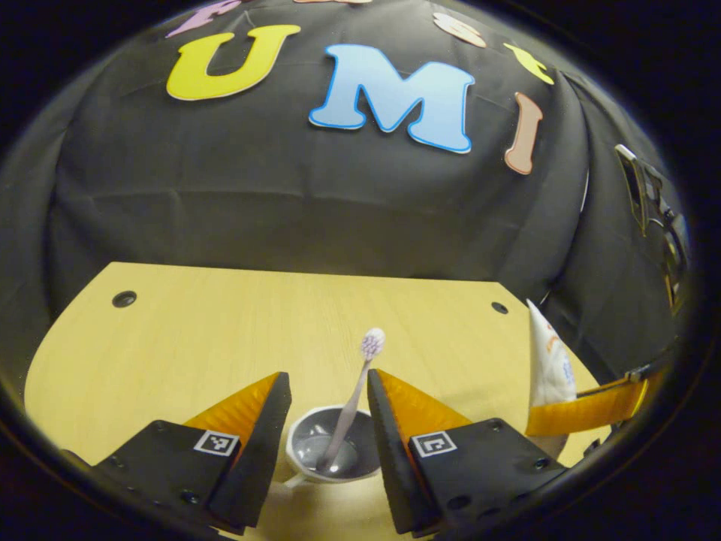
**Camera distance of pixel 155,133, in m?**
roughly 0.315 m

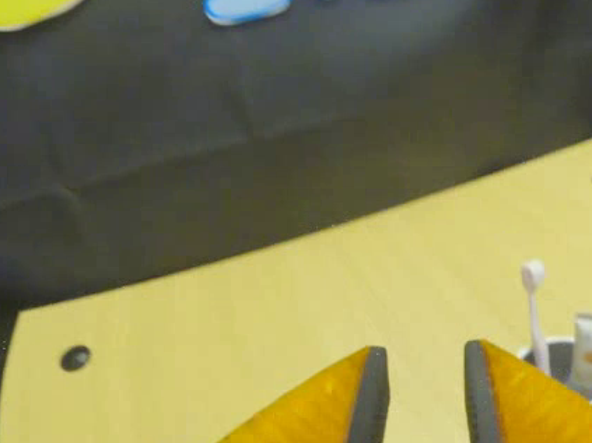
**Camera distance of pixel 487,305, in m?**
roughly 0.492 m

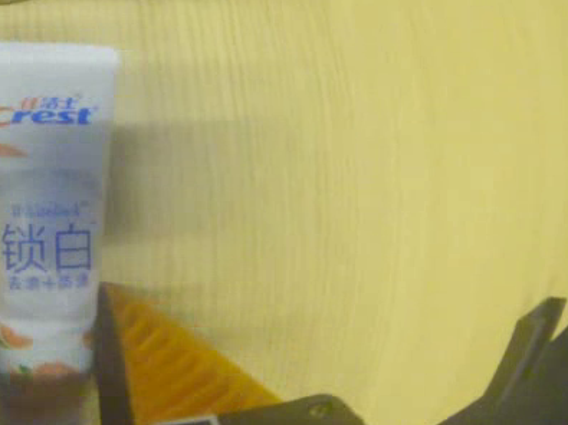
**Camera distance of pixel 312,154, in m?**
roughly 0.178 m

